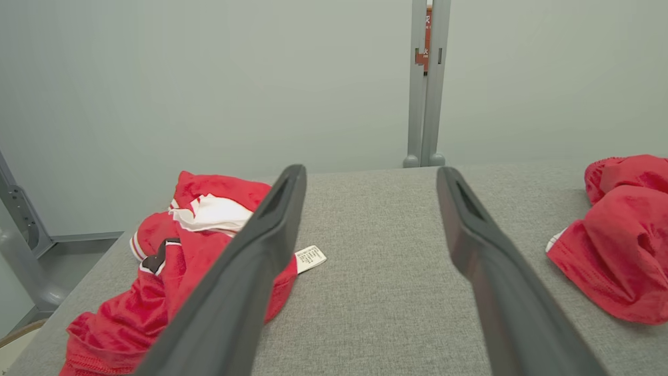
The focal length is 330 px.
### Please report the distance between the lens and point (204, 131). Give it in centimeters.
76

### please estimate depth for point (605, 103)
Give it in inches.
29

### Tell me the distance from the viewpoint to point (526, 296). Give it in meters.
0.06

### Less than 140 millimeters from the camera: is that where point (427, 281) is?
no

